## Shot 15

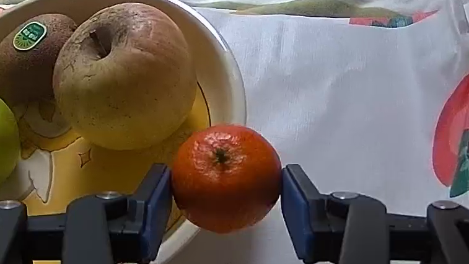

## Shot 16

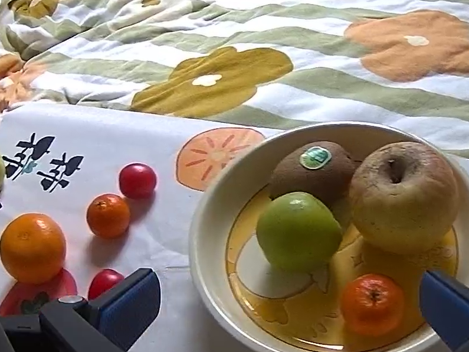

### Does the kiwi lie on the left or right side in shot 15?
left

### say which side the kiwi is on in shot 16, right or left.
right

